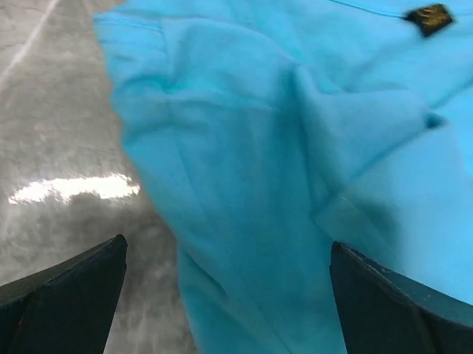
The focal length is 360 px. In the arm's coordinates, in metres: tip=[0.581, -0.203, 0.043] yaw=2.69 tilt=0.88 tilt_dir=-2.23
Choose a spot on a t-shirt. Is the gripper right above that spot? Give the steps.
T-shirt: pixel (295, 118)
Going straight down, the gripper lands at: (224, 246)
Gap right in the picture ≈ 0.032 m
Gap up in the picture ≈ 0.056 m
Picture right, in the arm's axes = (cos(yaw), sin(yaw)) = (cos(2.69), sin(2.69)) = (-0.900, 0.436)
Picture up, in the arm's axes = (-sin(yaw), cos(yaw)) = (-0.436, -0.900)
Move = gap right × picture right + gap up × picture up = 0.032 × (-0.900, 0.436) + 0.056 × (-0.436, -0.900) = (-0.053, -0.036) m
Target = tip + move = (0.581, -0.203) + (-0.053, -0.036) = (0.528, -0.239) m
Distance to move = √((-0.053)² + (-0.036)²) = 0.064 m
Lined up (within 0.02 m)? 0.064 ≥ 0.02, so no
